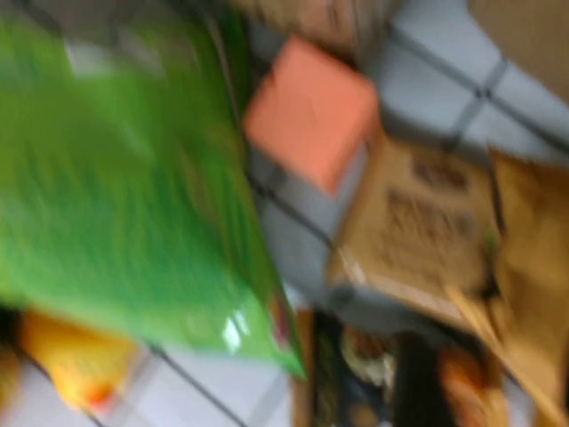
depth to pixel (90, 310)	14.9 centimetres
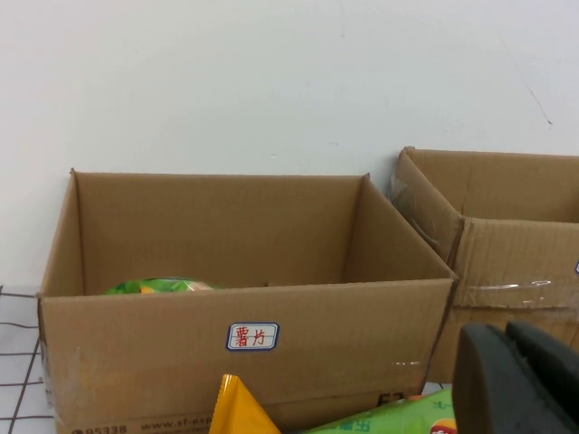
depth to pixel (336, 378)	45.2 centimetres
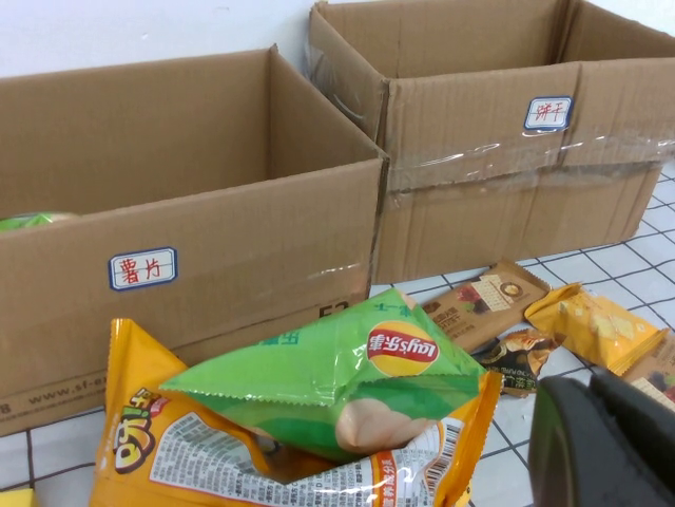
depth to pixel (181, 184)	59.3 centimetres
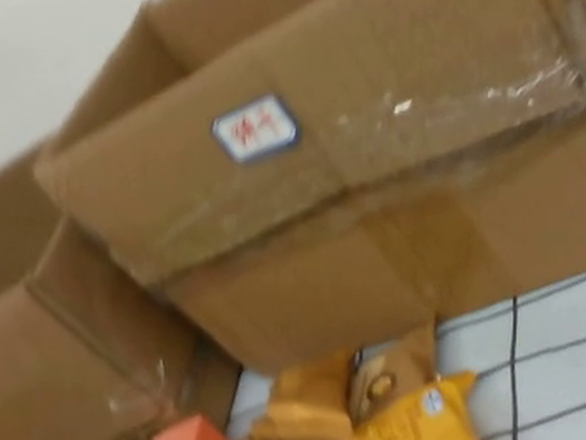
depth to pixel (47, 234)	73.7 centimetres
